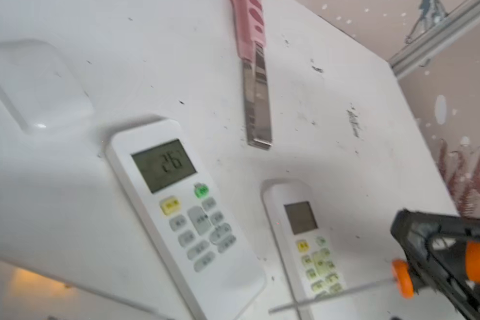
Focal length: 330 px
Query: What length does the white remote control seen at (193,228) have? Give it in metres. Round it. Return JSON.
Result: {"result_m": 0.13}
Query: Check whether the width of the white remote control seen at (193,228) is under 0.09 metres. Return JSON.
Result: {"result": true}
Query: closer one? the screwdriver seen at (401,279) / the white remote control seen at (193,228)
Return JSON.
Result: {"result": "screwdriver"}
